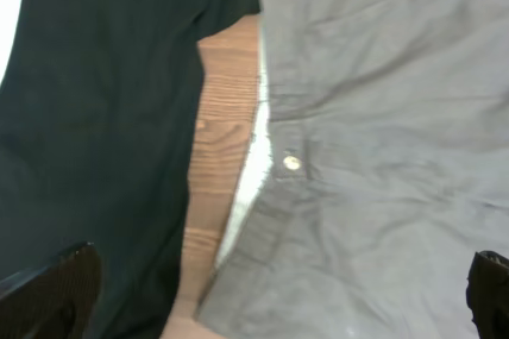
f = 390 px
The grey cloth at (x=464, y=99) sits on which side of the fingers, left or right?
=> From what I can see, right.
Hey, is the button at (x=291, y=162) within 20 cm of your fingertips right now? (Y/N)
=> N
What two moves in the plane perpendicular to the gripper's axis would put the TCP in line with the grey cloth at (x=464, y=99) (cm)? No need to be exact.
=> Go 22 cm to the right and 10 cm down.
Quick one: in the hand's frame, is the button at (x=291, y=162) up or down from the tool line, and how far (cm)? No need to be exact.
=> The up/down move of the end effector in its own frame that lines it up with the button at (x=291, y=162) is 16 cm down.
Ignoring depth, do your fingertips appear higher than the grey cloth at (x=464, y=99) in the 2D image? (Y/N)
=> N.
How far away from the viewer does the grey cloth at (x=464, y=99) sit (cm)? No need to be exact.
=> 47 cm from the camera.
